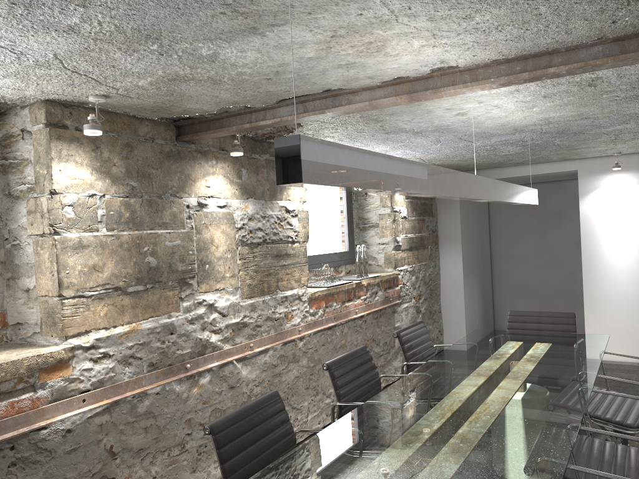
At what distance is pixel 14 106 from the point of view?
2561 mm

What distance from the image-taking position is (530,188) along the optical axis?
3756mm

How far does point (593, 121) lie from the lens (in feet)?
12.1

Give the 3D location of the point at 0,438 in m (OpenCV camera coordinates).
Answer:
(-1.21, 0.76, 2.11)

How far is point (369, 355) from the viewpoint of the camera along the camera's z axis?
3213 millimetres

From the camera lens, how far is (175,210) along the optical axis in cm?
301

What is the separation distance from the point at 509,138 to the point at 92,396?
3.33m

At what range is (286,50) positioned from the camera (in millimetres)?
1932

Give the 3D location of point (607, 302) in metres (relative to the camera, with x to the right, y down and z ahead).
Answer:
(3.03, 0.67, 5.82)

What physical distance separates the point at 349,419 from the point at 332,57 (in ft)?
4.83

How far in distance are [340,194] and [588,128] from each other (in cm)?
231

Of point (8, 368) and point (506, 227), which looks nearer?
point (8, 368)

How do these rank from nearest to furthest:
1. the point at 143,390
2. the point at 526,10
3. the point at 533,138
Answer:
the point at 526,10
the point at 143,390
the point at 533,138

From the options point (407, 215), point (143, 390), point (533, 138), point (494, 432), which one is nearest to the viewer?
point (494, 432)

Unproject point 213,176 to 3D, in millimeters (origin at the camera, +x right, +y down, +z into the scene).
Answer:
(-629, -373, 3289)

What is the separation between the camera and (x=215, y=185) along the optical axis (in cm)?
330

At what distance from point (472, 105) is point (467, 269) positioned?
13.3ft

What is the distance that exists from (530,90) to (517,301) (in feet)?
17.8

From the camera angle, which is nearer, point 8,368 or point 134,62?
point 134,62

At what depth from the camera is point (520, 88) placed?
2659mm

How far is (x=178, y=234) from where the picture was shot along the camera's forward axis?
302 centimetres

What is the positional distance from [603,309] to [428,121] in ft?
12.1

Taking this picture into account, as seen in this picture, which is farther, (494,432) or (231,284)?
(231,284)
